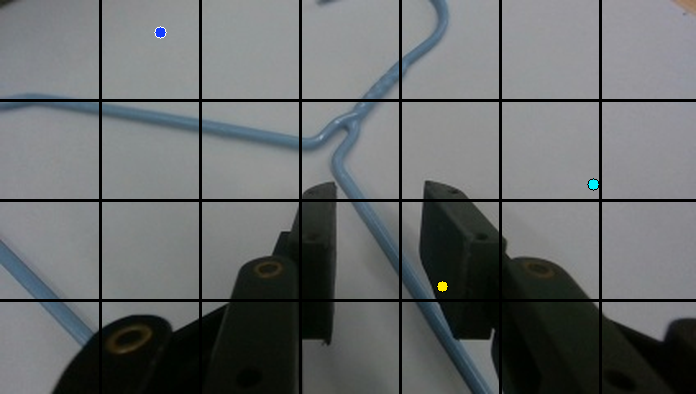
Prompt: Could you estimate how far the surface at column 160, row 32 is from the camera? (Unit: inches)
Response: 6.3

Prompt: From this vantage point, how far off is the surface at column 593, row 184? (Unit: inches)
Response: 5.3

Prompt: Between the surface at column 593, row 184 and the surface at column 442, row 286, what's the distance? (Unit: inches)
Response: 3.5

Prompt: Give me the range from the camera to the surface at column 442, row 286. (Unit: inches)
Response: 3.3

